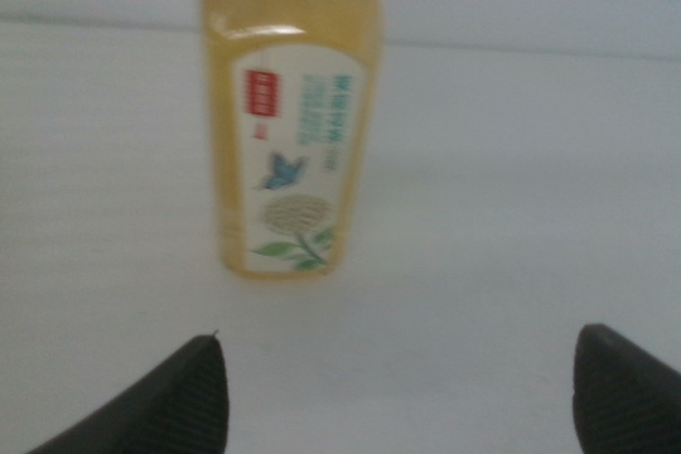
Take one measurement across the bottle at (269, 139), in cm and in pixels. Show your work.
Actual size: about 5.6 cm
Edges: (212, 139), (363, 139)
Size in the image = 363 - 212 = 151 px
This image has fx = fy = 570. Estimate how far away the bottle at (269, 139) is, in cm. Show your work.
Depth = focal length * actual size / size in the image = 570 * 5.6 / 151 = 21.1 cm
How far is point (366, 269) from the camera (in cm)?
29.3
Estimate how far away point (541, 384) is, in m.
0.267
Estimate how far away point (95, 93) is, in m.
0.338
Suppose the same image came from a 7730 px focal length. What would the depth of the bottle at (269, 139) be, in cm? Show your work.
Depth = focal length * actual size / size in the image = 7730 * 5.6 / 151 = 286.7 cm
